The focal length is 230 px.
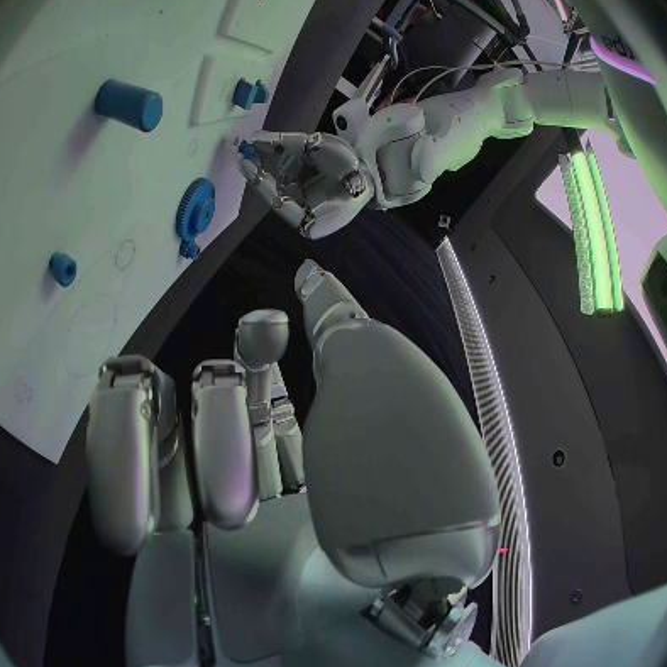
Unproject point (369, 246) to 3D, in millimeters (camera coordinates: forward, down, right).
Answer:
(1568, -494, 258)

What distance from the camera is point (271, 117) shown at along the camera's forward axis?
301mm

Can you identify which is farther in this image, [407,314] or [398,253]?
[398,253]

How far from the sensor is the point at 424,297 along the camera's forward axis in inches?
71.86

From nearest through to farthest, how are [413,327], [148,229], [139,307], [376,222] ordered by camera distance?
1. [148,229]
2. [139,307]
3. [413,327]
4. [376,222]

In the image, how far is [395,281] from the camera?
62.14 inches

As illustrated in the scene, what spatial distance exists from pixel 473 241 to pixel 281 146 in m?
2.83

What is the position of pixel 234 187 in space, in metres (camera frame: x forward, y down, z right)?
(0.309, -0.186, -0.150)

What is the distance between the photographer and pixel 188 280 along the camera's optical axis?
0.31 meters

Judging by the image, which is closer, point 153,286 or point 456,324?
point 153,286

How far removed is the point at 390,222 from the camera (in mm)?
2122

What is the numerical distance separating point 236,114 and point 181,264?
0.532 feet

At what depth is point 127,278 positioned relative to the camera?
0.15 metres

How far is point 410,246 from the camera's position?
219.1 cm

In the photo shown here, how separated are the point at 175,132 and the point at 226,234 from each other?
26.8 cm

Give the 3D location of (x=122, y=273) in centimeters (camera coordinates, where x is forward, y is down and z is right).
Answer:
(14.4, -4.7, -18.2)

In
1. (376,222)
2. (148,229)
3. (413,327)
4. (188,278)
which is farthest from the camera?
(376,222)

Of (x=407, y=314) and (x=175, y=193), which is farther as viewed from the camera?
(x=407, y=314)

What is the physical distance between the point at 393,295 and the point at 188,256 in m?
1.36

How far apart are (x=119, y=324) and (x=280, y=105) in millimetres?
345

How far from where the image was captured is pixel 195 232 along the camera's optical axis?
0.22m

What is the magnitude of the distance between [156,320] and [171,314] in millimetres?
47

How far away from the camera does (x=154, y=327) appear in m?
0.25
